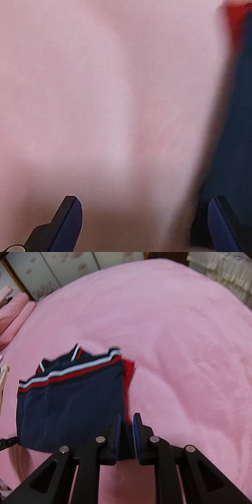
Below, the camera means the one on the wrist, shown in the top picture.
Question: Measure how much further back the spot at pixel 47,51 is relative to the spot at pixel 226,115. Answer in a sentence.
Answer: The difference in camera distance, the spot at pixel 47,51 minus the spot at pixel 226,115, is 2.8 cm.

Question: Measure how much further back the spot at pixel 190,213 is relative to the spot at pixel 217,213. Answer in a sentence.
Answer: The difference in camera distance, the spot at pixel 190,213 minus the spot at pixel 217,213, is 4.7 cm.

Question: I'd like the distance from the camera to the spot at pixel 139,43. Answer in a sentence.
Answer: The spot at pixel 139,43 is at a depth of 17.4 cm.

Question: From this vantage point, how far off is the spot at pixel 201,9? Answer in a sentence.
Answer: Measured from the camera, the spot at pixel 201,9 is 17.7 cm away.

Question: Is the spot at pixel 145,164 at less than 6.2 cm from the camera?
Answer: no

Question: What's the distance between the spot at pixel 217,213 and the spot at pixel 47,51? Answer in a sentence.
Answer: The distance of the spot at pixel 217,213 from the spot at pixel 47,51 is about 15.5 cm.

